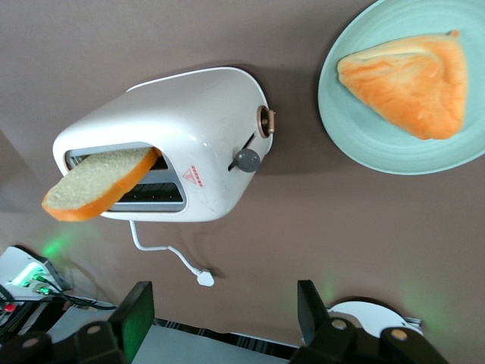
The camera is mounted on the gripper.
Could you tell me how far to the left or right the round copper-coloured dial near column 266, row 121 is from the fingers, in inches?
Something like 1.3 in to the right.
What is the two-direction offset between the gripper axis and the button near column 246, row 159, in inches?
The gripper should go 0.4 in to the right and 2.3 in up.
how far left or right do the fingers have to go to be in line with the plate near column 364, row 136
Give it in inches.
From here, 6.1 in to the right.
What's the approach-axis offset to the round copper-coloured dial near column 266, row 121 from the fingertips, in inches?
Around 8.2 in to go.
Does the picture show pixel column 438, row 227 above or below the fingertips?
In the picture, pixel column 438, row 227 is above the fingertips.
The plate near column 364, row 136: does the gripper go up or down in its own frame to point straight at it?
In the gripper's frame, pointing straight at the plate near column 364, row 136 requires the gripper to move up.
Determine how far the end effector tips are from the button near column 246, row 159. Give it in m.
roughly 0.137 m
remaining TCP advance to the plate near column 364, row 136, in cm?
The plate near column 364, row 136: 21.6 cm.
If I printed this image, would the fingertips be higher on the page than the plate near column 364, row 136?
No.
